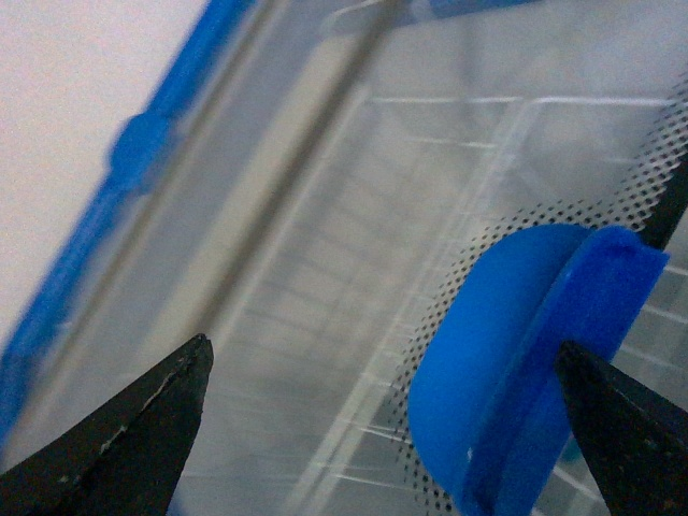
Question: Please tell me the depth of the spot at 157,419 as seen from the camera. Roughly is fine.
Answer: Approximately 8 centimeters

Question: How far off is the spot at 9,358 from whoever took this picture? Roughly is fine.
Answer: Approximately 41 centimeters

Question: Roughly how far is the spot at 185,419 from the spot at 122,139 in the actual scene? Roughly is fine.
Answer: Approximately 41 centimeters

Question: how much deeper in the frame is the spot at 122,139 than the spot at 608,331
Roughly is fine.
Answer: Approximately 32 centimeters

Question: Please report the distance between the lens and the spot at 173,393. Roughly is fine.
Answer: Approximately 8 centimeters

